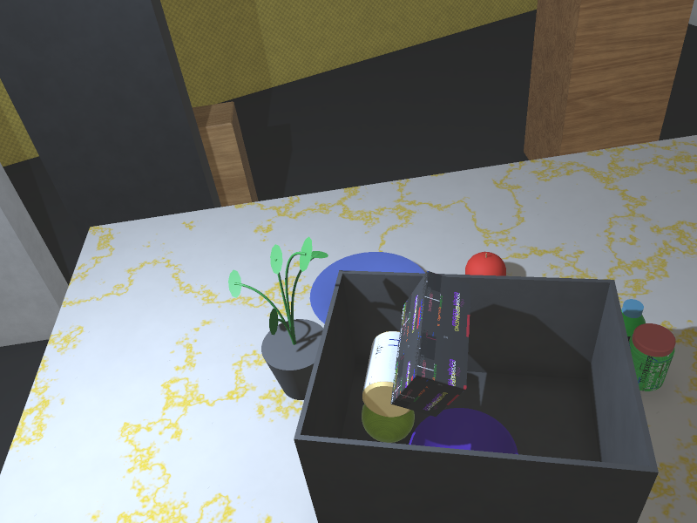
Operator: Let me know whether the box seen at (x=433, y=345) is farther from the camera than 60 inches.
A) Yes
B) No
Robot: B)
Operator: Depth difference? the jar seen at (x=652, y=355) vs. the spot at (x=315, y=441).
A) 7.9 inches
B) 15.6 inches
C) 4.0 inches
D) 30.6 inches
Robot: A)
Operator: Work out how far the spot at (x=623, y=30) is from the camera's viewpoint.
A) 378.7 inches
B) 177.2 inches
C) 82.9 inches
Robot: C)
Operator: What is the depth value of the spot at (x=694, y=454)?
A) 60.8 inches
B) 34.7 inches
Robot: B)
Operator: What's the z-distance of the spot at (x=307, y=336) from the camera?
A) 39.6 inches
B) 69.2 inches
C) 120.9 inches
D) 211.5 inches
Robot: A)
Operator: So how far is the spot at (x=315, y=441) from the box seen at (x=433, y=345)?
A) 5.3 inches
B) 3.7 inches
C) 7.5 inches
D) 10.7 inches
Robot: C)
